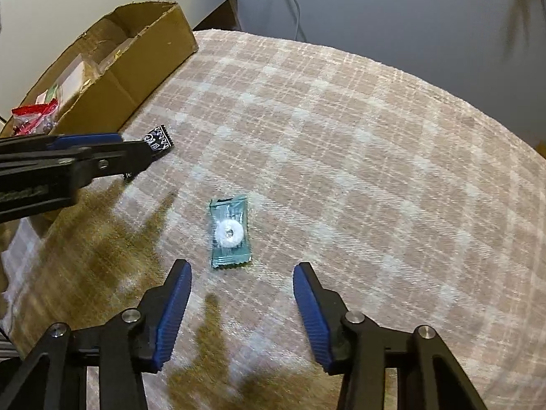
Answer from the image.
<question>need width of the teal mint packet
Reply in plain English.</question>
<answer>Approximately 23 mm.</answer>
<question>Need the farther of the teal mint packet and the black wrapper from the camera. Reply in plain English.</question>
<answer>The black wrapper lies farther out.</answer>
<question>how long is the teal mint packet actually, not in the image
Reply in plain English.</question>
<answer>43 mm, roughly.</answer>
